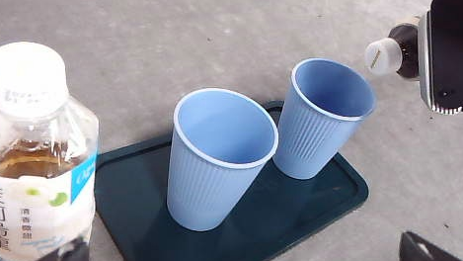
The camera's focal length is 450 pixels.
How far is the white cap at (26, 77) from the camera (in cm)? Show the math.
Real size: about 3.3 cm
Edges: (25, 41), (29, 116)
Apparent size = sqrt((29 - 25)^2 + (116 - 41)^2) = 75 px
Distance = focal length * real size / apparent size = 450 * 3.3 / 75 = 19.8 cm
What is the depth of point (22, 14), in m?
0.53
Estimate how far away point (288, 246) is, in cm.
41.2
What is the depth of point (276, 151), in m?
0.47
